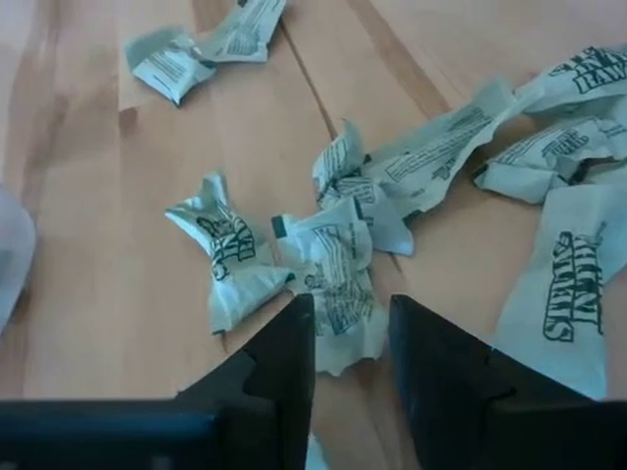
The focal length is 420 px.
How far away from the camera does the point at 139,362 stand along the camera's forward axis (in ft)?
0.403

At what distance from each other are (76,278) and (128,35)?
15.5 cm

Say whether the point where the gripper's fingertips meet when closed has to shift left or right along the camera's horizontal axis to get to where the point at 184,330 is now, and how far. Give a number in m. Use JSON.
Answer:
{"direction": "left", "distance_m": 0.049}

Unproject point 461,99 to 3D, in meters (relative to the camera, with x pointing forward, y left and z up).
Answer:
(0.160, -0.056, 0.051)

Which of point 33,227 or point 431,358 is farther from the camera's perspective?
point 33,227

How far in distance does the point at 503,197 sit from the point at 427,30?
98 millimetres

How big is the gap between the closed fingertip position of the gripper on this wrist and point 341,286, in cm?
1.1

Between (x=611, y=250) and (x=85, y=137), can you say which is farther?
(x=85, y=137)

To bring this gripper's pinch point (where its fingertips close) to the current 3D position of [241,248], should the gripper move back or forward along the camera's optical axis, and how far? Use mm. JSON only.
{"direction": "forward", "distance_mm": 20}

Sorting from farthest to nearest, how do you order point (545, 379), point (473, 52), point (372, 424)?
1. point (473, 52)
2. point (372, 424)
3. point (545, 379)

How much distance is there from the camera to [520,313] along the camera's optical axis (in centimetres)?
10.6

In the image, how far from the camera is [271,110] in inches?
6.93

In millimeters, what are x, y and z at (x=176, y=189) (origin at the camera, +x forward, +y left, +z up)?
(159, 51, 17)

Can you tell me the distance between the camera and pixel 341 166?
0.137 meters

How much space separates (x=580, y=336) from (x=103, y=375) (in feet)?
0.417

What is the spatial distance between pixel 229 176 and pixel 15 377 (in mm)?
94

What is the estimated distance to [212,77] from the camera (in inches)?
7.74

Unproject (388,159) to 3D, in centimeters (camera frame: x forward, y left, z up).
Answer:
(14.5, -2.6, 2.6)

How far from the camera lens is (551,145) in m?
0.126

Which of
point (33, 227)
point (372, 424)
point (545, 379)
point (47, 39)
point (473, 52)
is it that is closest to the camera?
point (545, 379)

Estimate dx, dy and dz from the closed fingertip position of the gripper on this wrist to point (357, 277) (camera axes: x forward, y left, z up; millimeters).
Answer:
(11, -2, 8)

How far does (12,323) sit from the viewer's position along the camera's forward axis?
0.455ft

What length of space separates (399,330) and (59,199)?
0.146 meters

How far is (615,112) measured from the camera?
0.130m

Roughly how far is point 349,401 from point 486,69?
137 millimetres

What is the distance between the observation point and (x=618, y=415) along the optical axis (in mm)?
36

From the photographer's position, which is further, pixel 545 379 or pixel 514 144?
pixel 514 144
